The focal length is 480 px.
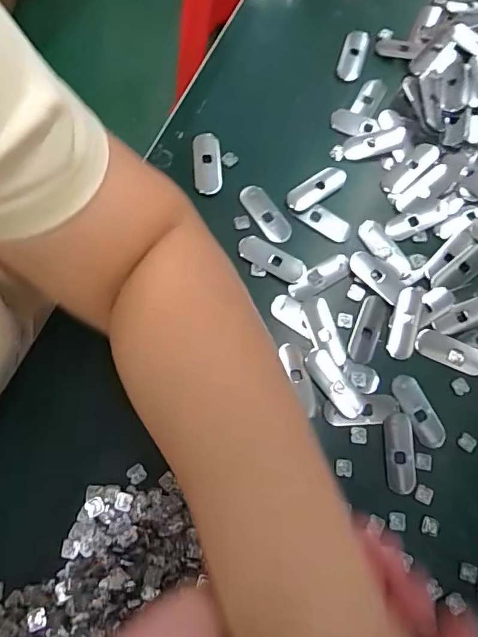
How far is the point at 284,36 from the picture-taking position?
407 mm

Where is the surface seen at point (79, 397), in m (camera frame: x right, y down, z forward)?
(-0.164, 0.081, 0.492)

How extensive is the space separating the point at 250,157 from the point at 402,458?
0.798ft

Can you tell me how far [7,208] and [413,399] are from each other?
26.6cm

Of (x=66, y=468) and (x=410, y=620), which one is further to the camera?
(x=66, y=468)

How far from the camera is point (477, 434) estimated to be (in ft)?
1.041

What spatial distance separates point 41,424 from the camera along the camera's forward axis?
18.42 inches

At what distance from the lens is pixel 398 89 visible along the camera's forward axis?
38.3 cm

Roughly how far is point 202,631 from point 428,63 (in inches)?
16.56

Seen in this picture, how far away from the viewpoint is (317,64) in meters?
0.397

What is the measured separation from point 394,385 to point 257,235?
14.3 centimetres

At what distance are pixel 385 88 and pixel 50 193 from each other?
1.000 ft

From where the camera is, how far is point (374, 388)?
12.64 inches

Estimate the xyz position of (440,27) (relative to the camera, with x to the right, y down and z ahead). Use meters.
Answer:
(0.170, -0.245, 0.403)

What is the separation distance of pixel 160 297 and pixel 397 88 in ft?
0.934

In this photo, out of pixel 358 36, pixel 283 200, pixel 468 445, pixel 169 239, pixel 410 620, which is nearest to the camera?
pixel 410 620

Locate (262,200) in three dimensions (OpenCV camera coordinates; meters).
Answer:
(0.018, -0.089, 0.358)

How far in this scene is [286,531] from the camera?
0.179 m

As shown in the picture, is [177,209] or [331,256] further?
[331,256]

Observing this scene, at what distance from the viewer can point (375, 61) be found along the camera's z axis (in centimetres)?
39.9

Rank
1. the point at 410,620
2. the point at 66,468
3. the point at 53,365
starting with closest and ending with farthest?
1. the point at 410,620
2. the point at 66,468
3. the point at 53,365

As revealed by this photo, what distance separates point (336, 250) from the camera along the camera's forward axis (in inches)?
13.76

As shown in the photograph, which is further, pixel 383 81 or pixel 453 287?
pixel 383 81
